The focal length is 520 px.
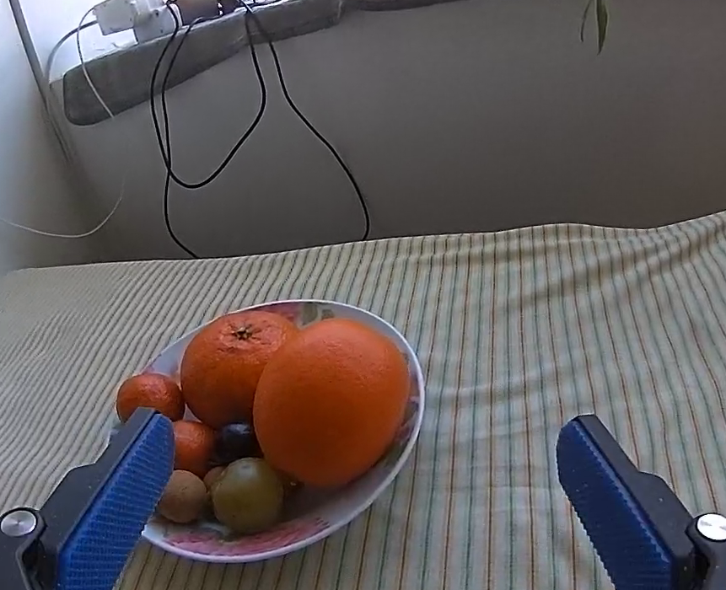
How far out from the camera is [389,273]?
39.1 centimetres

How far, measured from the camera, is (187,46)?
53.1 cm

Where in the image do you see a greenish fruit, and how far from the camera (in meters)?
[247,496], 0.209 meters

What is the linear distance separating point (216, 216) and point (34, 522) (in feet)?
2.065

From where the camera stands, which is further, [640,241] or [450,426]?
[640,241]

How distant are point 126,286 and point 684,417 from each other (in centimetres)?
45.7

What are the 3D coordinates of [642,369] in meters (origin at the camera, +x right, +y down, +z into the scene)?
(0.159, 0.044, 0.265)

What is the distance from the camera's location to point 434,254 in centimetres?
39.4

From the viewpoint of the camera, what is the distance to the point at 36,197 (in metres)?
0.618

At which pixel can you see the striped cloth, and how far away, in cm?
[528, 587], 18.6 cm

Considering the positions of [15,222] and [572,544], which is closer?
[572,544]

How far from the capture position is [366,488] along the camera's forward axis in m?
0.214

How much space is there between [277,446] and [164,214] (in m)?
0.547

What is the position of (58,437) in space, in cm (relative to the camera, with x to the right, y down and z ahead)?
(-21.6, 10.3, 31.5)

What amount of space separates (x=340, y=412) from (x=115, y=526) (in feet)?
0.433

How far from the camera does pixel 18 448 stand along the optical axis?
30.9 cm

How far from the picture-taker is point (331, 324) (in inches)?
9.13

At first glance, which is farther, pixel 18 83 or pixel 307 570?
pixel 18 83

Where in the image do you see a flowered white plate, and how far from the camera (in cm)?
(410, 418), 23.8 cm

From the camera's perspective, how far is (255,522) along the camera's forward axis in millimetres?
209
